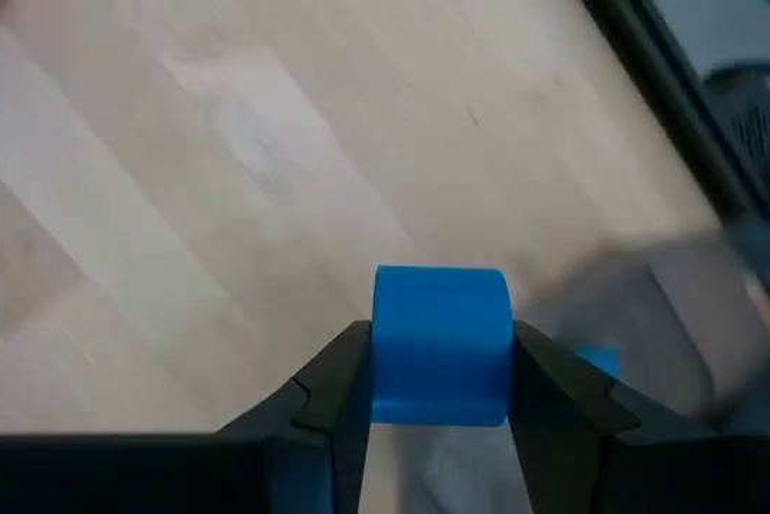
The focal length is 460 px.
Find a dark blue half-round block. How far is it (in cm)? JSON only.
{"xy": [441, 336], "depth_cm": 9.4}
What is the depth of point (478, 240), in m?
0.254
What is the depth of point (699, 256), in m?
0.273
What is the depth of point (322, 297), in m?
0.243
